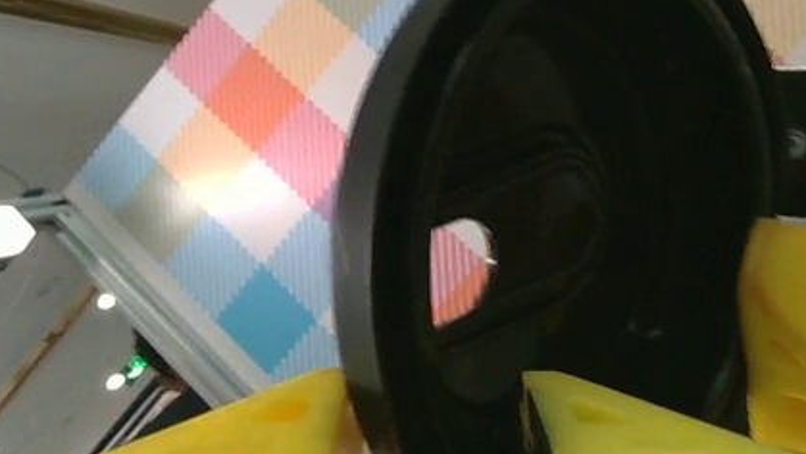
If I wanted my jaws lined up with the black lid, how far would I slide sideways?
2.0 cm to the right
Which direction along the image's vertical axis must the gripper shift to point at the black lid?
Up
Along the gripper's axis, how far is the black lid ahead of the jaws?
4.2 cm
